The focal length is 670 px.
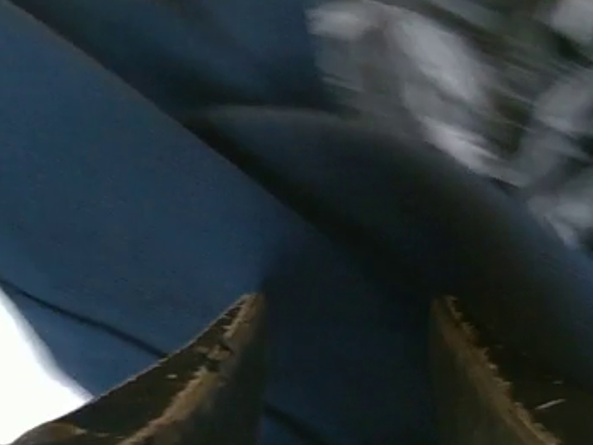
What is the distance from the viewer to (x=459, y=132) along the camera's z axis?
0.29m

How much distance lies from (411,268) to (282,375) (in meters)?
0.04

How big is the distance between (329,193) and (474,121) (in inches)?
6.19

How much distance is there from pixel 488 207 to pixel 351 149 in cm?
3.3

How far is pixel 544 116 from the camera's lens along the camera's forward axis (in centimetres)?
29.7

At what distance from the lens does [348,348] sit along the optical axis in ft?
0.48

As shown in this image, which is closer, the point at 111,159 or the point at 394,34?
the point at 111,159

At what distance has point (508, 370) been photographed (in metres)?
0.09

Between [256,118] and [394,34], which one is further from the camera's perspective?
[394,34]

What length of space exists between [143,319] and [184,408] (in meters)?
0.08

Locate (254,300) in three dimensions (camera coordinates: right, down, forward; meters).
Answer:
(-0.008, 0.016, 0.135)

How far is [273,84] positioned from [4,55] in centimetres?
6.6

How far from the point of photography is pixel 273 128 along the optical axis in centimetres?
15.6

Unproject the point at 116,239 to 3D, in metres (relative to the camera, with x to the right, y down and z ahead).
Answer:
(-0.042, 0.004, 0.161)

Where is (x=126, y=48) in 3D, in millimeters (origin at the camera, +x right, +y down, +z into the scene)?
(-44, -46, 180)

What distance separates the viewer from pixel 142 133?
0.522 feet

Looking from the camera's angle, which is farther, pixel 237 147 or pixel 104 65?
pixel 104 65

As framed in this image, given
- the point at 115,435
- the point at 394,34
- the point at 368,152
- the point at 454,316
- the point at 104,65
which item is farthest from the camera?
the point at 394,34

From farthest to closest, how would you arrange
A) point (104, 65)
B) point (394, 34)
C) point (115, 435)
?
1. point (394, 34)
2. point (104, 65)
3. point (115, 435)

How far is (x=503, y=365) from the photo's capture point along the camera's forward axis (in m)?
0.10

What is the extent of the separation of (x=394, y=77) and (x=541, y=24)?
2.63 inches

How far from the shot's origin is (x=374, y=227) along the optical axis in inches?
5.79

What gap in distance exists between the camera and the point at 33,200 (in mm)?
164
